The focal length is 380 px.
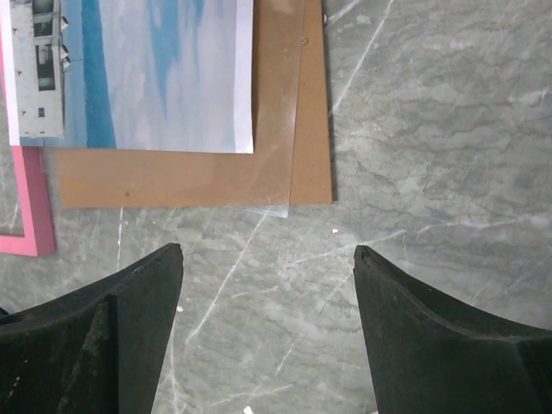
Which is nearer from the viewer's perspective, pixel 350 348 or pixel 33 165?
pixel 350 348

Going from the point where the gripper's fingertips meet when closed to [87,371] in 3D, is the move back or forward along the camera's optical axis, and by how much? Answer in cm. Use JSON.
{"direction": "back", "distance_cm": 7.1}

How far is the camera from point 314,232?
0.266 m

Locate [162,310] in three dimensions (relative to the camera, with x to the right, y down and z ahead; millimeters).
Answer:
(-38, 34, 124)

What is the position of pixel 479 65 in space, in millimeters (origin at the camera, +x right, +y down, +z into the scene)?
(112, -78, 203)

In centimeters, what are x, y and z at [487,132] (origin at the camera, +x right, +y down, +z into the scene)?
(11.8, -4.2, 20.6)

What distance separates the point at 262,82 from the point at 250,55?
21 mm

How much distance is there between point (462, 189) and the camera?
0.216 metres

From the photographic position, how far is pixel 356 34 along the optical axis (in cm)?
23.2

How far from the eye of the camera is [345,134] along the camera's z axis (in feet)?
0.805

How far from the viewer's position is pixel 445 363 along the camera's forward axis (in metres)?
0.064

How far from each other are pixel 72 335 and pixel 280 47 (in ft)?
0.759

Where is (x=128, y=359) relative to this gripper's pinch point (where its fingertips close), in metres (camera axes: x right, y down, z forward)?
(-0.035, 0.022, -0.052)

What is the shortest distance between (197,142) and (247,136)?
48 mm

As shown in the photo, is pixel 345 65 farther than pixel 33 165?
No

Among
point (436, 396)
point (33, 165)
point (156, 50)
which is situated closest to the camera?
point (436, 396)

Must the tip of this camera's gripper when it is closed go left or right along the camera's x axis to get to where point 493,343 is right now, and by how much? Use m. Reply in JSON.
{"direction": "right", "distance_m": 0.033}

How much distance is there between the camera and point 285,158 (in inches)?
10.43

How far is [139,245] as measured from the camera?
1.169 feet

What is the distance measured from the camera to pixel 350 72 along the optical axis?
0.238 metres

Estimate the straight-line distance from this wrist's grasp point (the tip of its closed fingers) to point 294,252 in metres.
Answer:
0.129

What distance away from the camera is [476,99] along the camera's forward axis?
0.206 m

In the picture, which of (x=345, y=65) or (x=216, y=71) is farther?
(x=216, y=71)

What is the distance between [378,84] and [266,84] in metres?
0.078

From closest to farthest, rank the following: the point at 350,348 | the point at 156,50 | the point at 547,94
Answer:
the point at 547,94 → the point at 350,348 → the point at 156,50

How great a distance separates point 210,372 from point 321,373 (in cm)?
11.0

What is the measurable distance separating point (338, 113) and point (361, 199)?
0.059 metres
